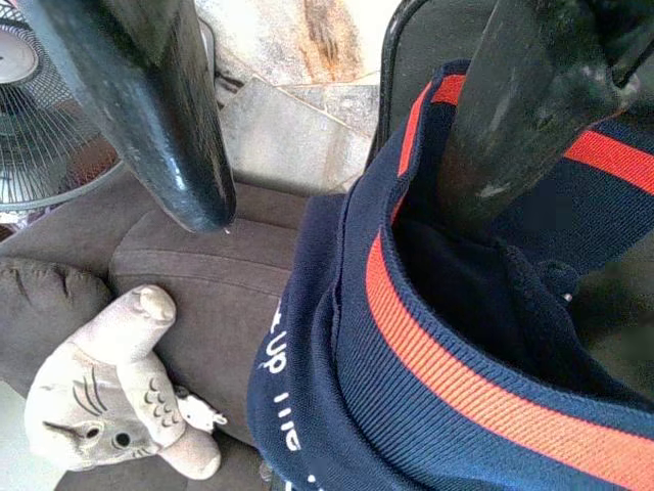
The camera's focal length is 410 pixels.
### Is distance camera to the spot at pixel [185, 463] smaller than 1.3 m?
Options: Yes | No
Yes

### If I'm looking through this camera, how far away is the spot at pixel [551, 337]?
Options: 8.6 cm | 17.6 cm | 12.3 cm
8.6 cm

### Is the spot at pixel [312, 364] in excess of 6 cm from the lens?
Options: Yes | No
Yes

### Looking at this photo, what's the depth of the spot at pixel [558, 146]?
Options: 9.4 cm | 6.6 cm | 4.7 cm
6.6 cm

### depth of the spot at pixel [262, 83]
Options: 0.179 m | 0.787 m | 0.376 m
0.787 m

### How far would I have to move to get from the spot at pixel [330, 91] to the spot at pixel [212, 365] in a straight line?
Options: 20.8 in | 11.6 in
20.8 in

